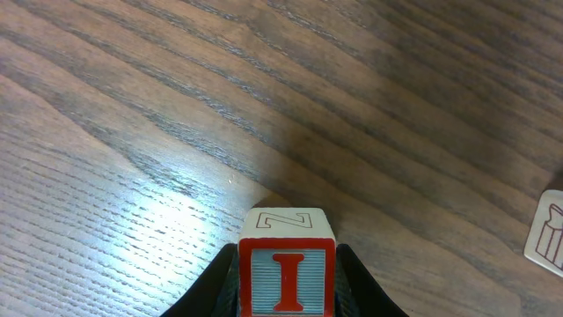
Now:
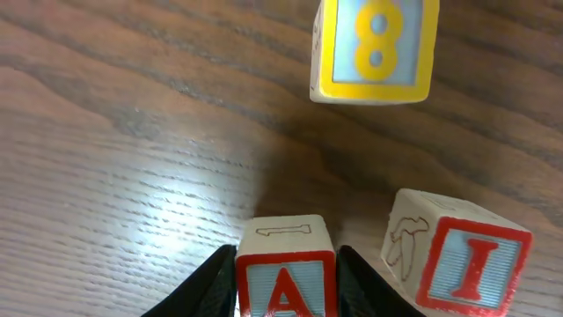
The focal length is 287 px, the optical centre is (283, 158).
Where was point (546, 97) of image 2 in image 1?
out of view
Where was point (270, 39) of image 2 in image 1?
[500, 199]
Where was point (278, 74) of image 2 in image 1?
[499, 228]
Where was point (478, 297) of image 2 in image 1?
out of view
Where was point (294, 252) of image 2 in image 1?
moved
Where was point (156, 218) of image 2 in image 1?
out of view
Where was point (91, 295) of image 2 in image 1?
out of view
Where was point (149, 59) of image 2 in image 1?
[392, 199]
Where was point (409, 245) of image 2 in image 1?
out of view
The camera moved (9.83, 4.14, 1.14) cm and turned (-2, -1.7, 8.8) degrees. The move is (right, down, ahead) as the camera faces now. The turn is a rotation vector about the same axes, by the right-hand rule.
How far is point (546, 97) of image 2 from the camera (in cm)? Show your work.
In image 1: out of view, so can't triangulate
Estimated depth ≈ 10.6 cm
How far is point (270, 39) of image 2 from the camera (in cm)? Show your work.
In image 1: (500, 199)
Lens distortion: small
Without the rotation = (500, 199) rotated by (2, 1.7, -8.8) degrees = (516, 155)
Disparity in x = 516 - 270 = 246 px
Pixels from centre = 516 - 283 = 233 px
Depth = (focal length * move right - pixels from centre * move ahead) / disparity = (287 * 9.83 - 233 * 1.14) / 246 = (2821.21 - 265.62) / 246 = 2555.59 / 246 = 10.4 cm
